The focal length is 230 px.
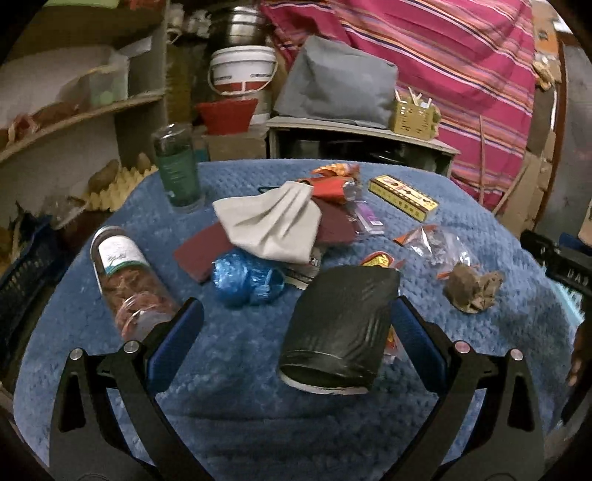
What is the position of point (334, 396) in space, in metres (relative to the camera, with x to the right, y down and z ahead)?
(0.025, 0.105, 0.122)

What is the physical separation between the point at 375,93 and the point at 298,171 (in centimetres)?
58.5

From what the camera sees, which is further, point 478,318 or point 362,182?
point 362,182

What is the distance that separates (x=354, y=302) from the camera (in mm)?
120

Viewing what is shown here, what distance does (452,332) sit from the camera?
0.155 metres

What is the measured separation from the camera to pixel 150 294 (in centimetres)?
13.9

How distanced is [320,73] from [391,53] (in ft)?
1.603

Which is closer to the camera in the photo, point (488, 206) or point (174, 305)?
point (174, 305)

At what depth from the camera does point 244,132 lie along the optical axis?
740 mm

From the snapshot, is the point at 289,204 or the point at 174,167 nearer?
the point at 289,204

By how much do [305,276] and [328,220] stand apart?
0.060 m

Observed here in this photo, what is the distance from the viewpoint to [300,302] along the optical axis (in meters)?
0.138

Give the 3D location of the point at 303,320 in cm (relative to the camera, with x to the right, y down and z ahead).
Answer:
(0.4, 4.7, 12.2)

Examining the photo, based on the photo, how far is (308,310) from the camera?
0.415ft

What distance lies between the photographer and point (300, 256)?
173 millimetres

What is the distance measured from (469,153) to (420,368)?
153.3cm

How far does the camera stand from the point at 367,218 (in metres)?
0.288

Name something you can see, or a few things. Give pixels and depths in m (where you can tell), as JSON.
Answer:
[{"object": "clear wrapper", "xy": [433, 241]}, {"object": "orange snack packet", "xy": [377, 261]}, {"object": "blue-covered table", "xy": [229, 377], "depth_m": 0.131}, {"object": "upright green bottle", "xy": [177, 166], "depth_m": 0.258}, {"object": "grey cloth pouch", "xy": [269, 225], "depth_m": 0.174}]
